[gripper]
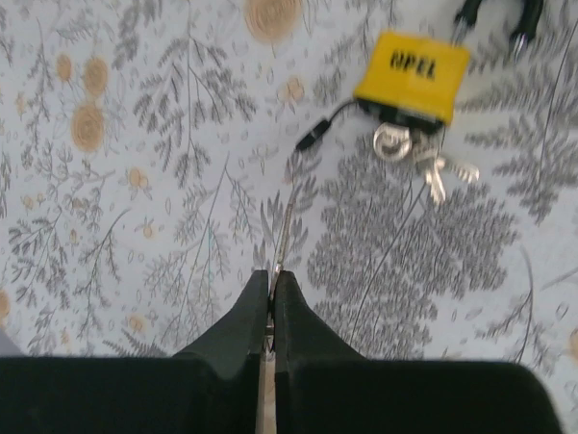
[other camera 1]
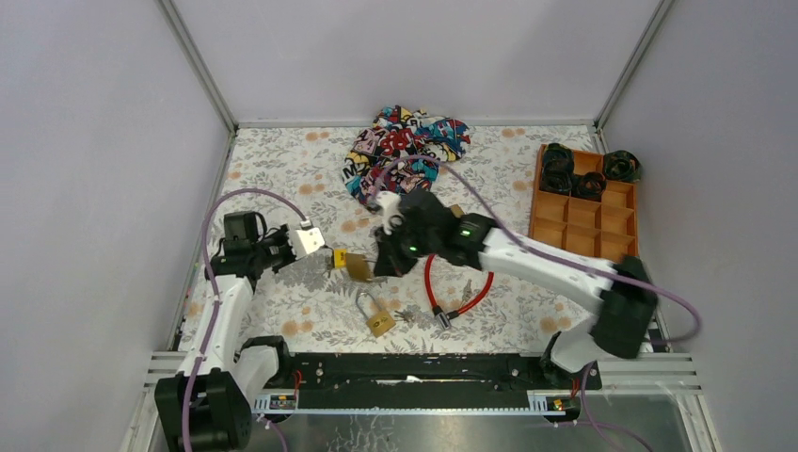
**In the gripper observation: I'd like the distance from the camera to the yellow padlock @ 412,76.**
around 193 millimetres

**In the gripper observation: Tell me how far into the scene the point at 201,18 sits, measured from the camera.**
around 273 millimetres

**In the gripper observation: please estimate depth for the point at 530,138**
around 198 millimetres

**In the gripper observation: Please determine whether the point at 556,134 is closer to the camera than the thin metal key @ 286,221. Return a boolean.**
true

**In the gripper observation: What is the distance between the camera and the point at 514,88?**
around 200 millimetres

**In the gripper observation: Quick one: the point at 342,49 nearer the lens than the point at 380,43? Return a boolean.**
false

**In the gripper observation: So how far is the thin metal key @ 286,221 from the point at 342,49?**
around 105 millimetres

